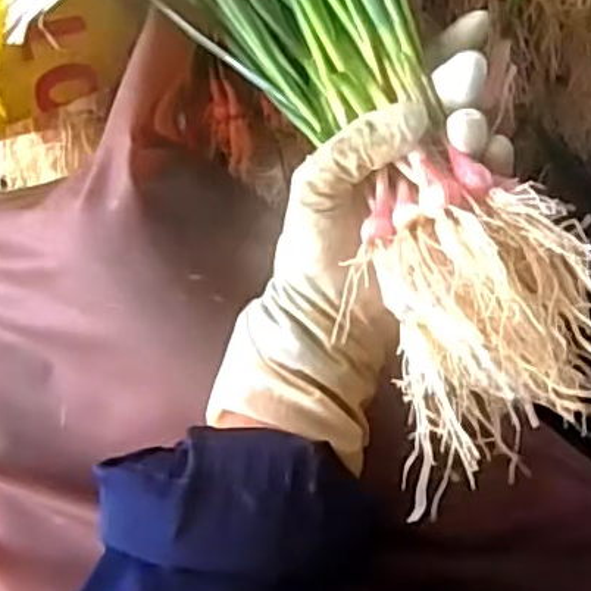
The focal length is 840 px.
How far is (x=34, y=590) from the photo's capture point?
45.0 centimetres

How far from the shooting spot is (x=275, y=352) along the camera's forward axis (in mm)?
367

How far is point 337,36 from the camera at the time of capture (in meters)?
0.381

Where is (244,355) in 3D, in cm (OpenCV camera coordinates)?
(-2.1, 2.5, 37.8)

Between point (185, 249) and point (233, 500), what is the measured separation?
0.116m

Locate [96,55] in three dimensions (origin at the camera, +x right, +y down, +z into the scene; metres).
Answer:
(-0.128, -0.157, 0.542)

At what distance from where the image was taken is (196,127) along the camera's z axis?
0.572 meters

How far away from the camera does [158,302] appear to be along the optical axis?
1.289ft

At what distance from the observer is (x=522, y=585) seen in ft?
1.400

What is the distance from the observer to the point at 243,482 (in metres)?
0.341

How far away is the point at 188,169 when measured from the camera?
405 millimetres

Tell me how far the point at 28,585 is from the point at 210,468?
0.542 feet

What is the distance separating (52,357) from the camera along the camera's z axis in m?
0.436

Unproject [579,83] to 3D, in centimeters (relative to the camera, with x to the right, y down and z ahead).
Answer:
(17.2, -12.8, 47.9)

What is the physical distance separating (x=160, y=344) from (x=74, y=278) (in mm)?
53
